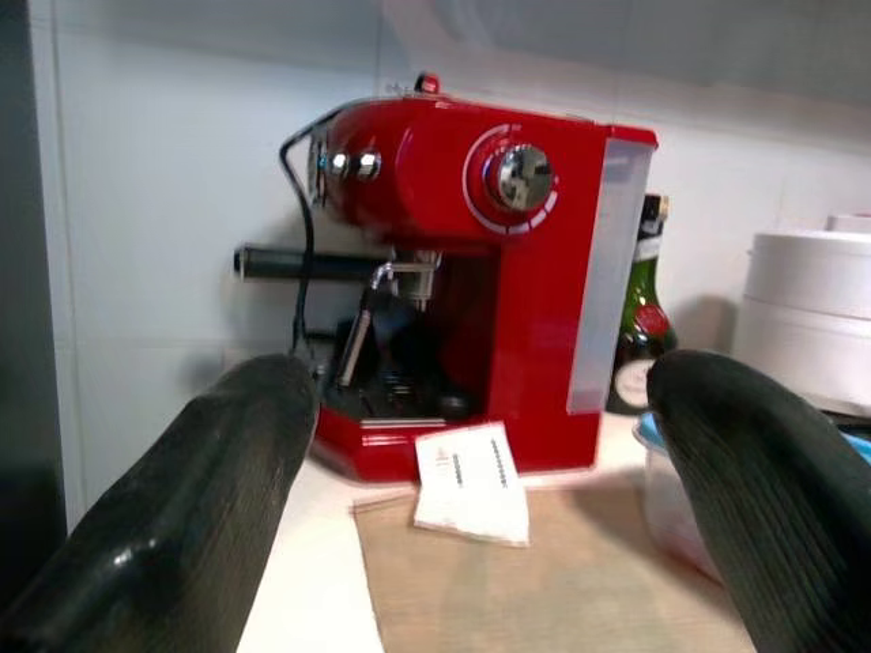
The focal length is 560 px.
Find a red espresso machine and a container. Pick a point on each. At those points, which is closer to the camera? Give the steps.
Red espresso machine: at (506, 210), depth ≈ 37.4 cm
Container: at (670, 517), depth ≈ 33.7 cm
Depths: 33.7 < 37.4
Closer to the camera: container
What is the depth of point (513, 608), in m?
0.285
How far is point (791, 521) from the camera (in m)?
0.065
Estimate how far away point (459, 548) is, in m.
0.331
